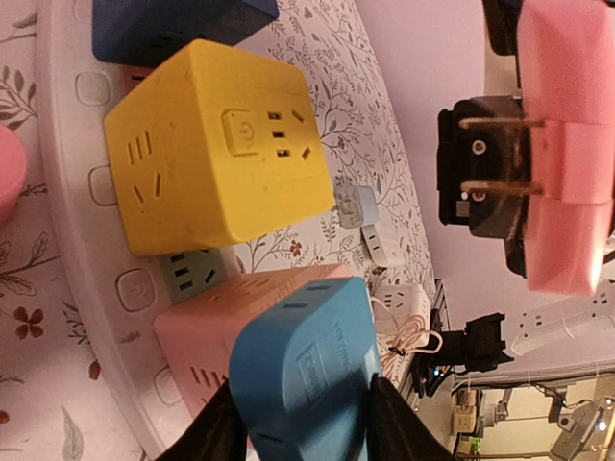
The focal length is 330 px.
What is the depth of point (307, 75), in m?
0.33
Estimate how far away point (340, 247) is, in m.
0.32
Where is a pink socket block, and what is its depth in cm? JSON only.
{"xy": [197, 331], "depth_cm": 9.9}
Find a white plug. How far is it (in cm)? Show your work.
Position in the image: (356, 201)
Opposite edges: (353, 186), (361, 226)
Size in pixels = √((361 - 353)² + (226 - 186)²) = 41 px
Real size ≈ 3.9 cm
Distance from the camera = focal length × real size / size in pixels = 330 × 3.9 / 41 = 31.4 cm
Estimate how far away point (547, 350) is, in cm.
59.1
